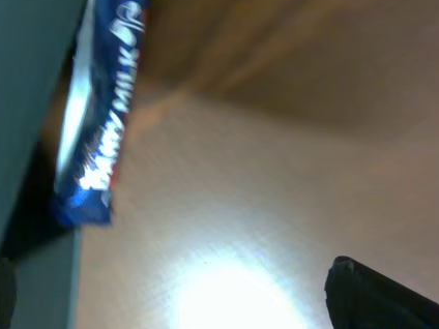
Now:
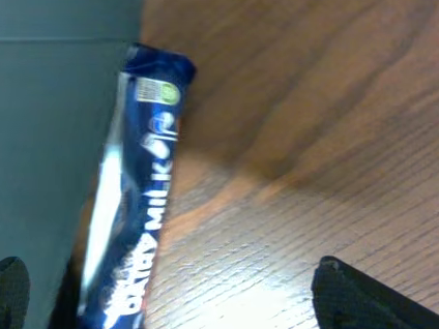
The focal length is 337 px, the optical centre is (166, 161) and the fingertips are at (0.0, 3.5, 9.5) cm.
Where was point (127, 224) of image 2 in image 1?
[97, 107]
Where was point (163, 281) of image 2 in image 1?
[130, 168]
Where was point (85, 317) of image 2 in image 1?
[60, 193]
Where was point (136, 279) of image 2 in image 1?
[105, 156]
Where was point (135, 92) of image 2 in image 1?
out of view
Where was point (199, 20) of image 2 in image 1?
out of view
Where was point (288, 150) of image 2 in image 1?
[246, 45]
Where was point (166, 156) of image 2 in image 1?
[132, 44]
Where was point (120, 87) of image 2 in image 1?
out of view
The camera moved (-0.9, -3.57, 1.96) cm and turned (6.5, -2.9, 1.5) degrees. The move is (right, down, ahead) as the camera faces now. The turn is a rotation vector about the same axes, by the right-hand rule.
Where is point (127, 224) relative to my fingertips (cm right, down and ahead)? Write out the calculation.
Same point in image 1: (97, 107)
Lens distortion: small
Without the rotation = (97, 107) rotated by (-6.5, 2.9, -1.5) degrees = (114, 148)
Disparity in y = 148 - 224 = -76 px
Pixels from centre = 148 - 161 = -13 px
Depth = (focal length * move down - pixels from centre * move ahead) / disparity = (337 * (-3.57) - (-13) * 1.96) / (-76) = (-1203.09 - (-25.48)) / (-76) = -1177.61 / (-76) = 15.5 cm
Right of the camera = (x - centre x) * depth / focal length = (127 - 166) * 15.5 / 337 = -1.8 cm
Down from the camera = (y - centre y) * depth / focal length = (224 - 161) * 15.5 / 337 = 2.9 cm
From the fingertips = (right, down, depth) - fingertips = (-1.8, 2.9, 15.5) - (0.0, 3.5, 9.5) = (-1.8, -0.6, 6.0) cm
Between the fingers? no
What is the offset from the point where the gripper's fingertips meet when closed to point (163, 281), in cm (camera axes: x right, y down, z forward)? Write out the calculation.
Same point in image 1: (130, 168)
Lens distortion: small
Without the rotation = (130, 168) rotated by (-6.5, 2.9, -1.5) degrees = (148, 207)
Disparity in y = 207 - 281 = -74 px
Pixels from centre = 207 - 161 = 46 px
Depth = (focal length * move down - pixels from centre * move ahead) / disparity = (337 * (-3.57) - 46 * 1.96) / (-74) = (-1203.09 - 90.16) / (-74) = -1293.25 / (-74) = 17.5 cm
Right of the camera = (x - centre x) * depth / focal length = (163 - 166) * 17.5 / 337 = -0.2 cm
Down from the camera = (y - centre y) * depth / focal length = (281 - 161) * 17.5 / 337 = 6.2 cm
From the fingertips = (right, down, depth) - fingertips = (-0.2, 6.2, 17.5) - (0.0, 3.5, 9.5) = (-0.2, 2.7, 8.0) cm
Between the fingers? no
